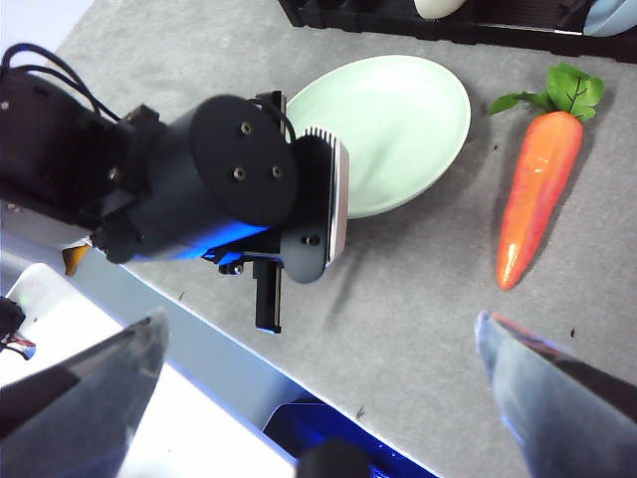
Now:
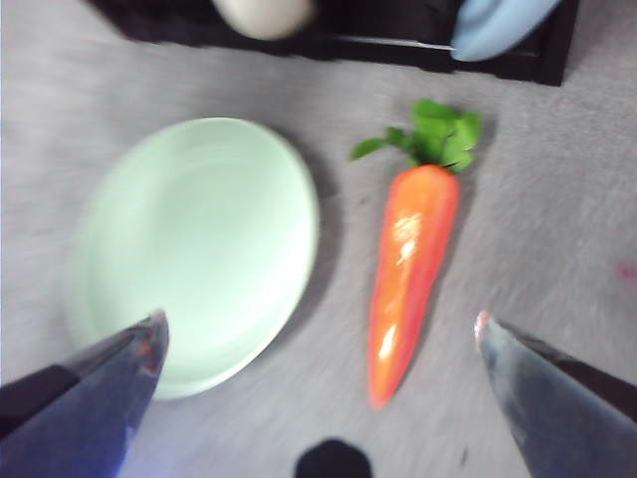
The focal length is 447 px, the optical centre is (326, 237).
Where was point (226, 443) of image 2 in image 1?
[366, 318]
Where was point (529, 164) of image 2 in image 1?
out of view
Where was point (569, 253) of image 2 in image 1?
out of view
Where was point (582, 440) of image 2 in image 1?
on the gripper
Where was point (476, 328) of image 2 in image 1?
[588, 242]
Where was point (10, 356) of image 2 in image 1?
hidden
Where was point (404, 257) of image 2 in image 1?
[535, 178]
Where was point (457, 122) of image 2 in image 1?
[587, 83]
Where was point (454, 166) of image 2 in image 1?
[580, 117]
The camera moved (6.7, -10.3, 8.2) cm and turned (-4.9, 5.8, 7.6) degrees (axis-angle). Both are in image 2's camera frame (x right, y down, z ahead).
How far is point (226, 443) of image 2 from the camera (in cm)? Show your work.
In image 1: (366, 318)
Lens distortion: small
Corrected for the turn = (366, 318) rotated by (4.9, -5.8, -7.6) degrees = (328, 276)
Parallax in y = 276 - 443 = -167 px
Pixels from centre = 276 - 237 = 39 px
Depth = (focal length * move down - pixels from centre * move ahead) / parallax = (447 * (-10.3) - 39 * 8.2) / (-167) = (-4604.1 - 319.8) / (-167) = -4923.9 / (-167) = 29.5 cm
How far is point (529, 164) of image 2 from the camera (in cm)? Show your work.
In image 1: out of view, so can't triangulate
Depth by eye: about 27.9 cm
